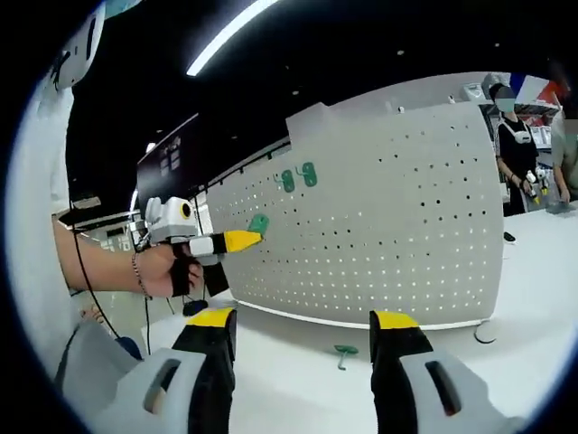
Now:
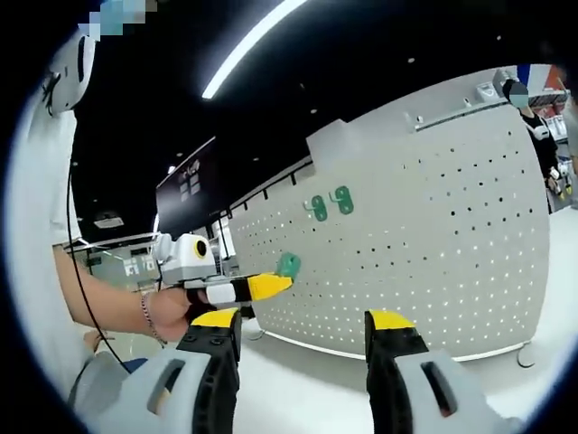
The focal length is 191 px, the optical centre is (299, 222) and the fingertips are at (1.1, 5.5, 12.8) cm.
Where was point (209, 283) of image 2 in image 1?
[191, 237]
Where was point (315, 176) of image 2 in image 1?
[286, 153]
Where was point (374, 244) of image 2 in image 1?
[333, 214]
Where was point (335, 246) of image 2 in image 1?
[299, 214]
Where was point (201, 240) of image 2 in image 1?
[186, 203]
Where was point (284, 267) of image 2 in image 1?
[255, 224]
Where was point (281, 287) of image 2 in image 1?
[251, 241]
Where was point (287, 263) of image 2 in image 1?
[258, 222]
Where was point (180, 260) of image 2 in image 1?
[167, 220]
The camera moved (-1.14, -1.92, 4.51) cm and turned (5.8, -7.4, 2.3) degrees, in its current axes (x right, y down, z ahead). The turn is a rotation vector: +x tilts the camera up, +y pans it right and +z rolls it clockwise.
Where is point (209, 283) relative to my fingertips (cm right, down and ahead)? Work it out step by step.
Same point in image 1: (191, 237)
Lens distortion: too large to triangulate
Depth by eye ~ 19.4 cm
Right of the camera ~ -10.4 cm
Down from the camera ~ 7.0 cm
Offset = (right, down, depth) - fingertips = (-10.4, 7.0, 19.4) - (1.1, 5.5, 12.8) = (-11.5, 1.5, 6.6) cm
Would the fingertips close on that exact spot? no
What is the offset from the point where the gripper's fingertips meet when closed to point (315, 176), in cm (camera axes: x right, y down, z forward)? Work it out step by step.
Same point in image 1: (286, 153)
Lens distortion: small
Corrected for the turn = (286, 153) rotated by (-5.8, 7.4, -2.3) degrees = (308, 174)
Disparity in x = 308 - 315 = -7 px, too small to triangulate
Depth by eye ~ 32.7 cm
Right of the camera = (x - centre x) * depth / focal length = (315 - 299) * 32.7 / 191 = 2.7 cm
Down from the camera = (y - centre y) * depth / focal length = (176 - 222) * 32.7 / 191 = -7.9 cm
Offset = (right, down, depth) - fingertips = (2.7, -7.9, 32.7) - (1.1, 5.5, 12.8) = (1.6, -13.4, 19.9) cm
Would the fingertips close on that exact spot? no
